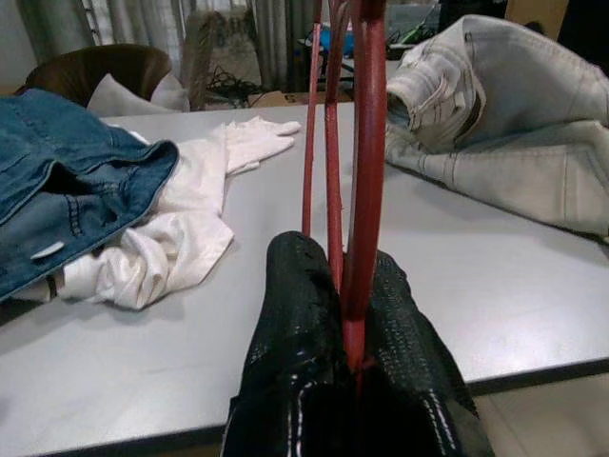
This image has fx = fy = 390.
Query: Please tell me the depth of point column 476, row 254 as seen from the camera.
Result: 341 millimetres.
Query: Which is closer: point column 423, row 333, point column 122, row 335?
Result: Point column 423, row 333.
Query: What's the distance to point column 145, row 248 from the camera position?
Result: 293 millimetres.
Query: Between point column 476, row 254 and point column 122, row 335, what's the distance?
Result: 293 millimetres.
Query: Estimate the real-world distance between point column 145, row 248 and point column 88, row 330.
Result: 68 millimetres.
Query: Looking at this photo, what's the depth of point column 76, row 119?
Result: 429 millimetres.
Query: Assess if point column 88, row 330 is at a larger distance from the camera than point column 351, row 387.
Result: Yes.
